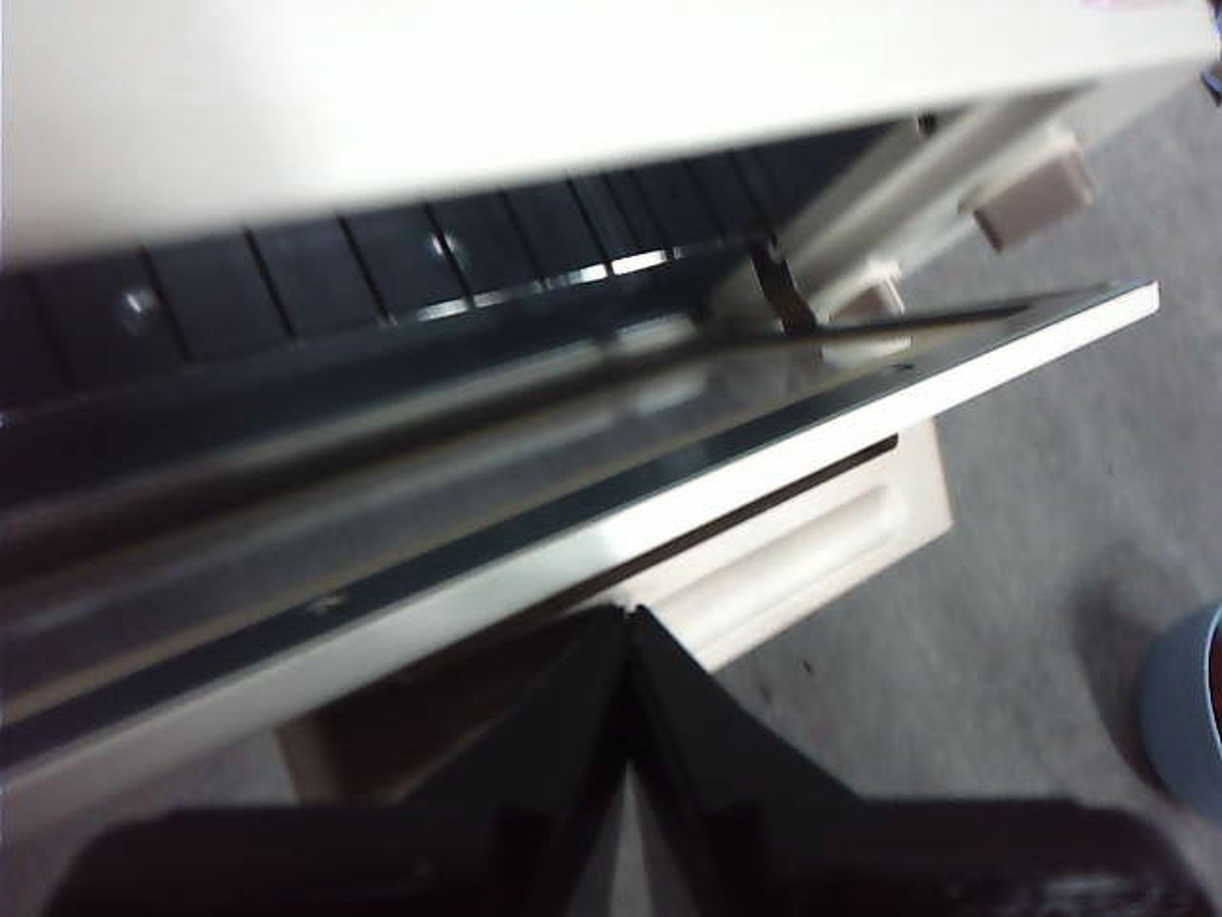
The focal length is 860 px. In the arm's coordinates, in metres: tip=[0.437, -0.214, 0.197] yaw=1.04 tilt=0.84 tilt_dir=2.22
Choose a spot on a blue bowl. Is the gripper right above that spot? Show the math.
Blue bowl: pixel (1180, 736)
Spot straight below the gripper: (408, 760)
Gap right in the image ≈ 0.347 m
Gap up in the image ≈ 0.017 m
Image right, in the arm's axes = (cos(yaw), sin(yaw)) = (cos(1.04), sin(1.04)) = (0.506, 0.862)
Image up, in the arm's axes = (-sin(yaw), cos(yaw)) = (-0.862, 0.506)
Move = gap right · image right + gap up · image up = 0.347 · (0.506, 0.862) + 0.017 · (-0.862, 0.506) = (0.161, 0.308) m
Target = tip + move = (0.437, -0.214) + (0.161, 0.308) = (0.598, 0.094) m
Distance to move = √(0.161² + 0.308²) = 0.348 m
Lined up (within 0.02 m)? 0.348 ≥ 0.02, so no
